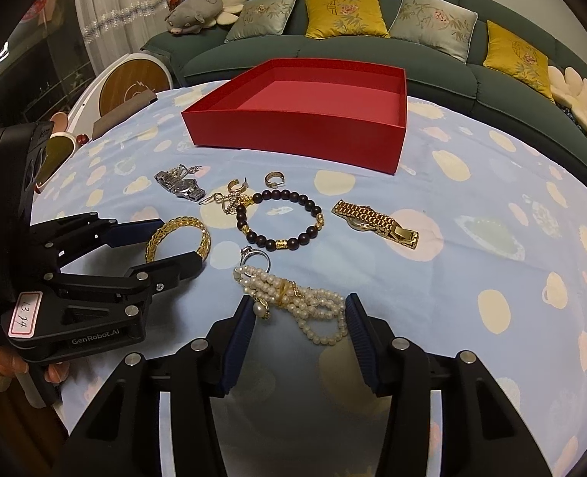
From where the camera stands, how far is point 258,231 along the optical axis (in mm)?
174

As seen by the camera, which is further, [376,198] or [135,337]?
[376,198]

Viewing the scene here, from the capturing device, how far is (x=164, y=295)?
0.490ft

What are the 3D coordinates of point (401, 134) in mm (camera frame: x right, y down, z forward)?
(85, -82, 160)

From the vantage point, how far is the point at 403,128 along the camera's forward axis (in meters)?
0.156

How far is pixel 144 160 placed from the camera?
0.272 metres

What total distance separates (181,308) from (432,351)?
6.35 inches

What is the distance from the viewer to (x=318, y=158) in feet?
0.710

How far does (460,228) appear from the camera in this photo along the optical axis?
0.504 ft

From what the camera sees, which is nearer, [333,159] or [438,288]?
[438,288]

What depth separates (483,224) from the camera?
0.500 ft

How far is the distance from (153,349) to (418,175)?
258mm

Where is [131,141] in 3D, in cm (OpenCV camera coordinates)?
(-29.2, -17.3, 32.6)

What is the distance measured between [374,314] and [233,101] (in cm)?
32.9

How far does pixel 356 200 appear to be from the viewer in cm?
18.0

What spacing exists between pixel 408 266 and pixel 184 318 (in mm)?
152

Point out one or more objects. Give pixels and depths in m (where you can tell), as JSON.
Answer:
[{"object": "pearl bracelet", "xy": [294, 299]}, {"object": "green sofa", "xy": [452, 76], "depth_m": 0.537}]

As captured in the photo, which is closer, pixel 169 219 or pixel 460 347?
pixel 460 347
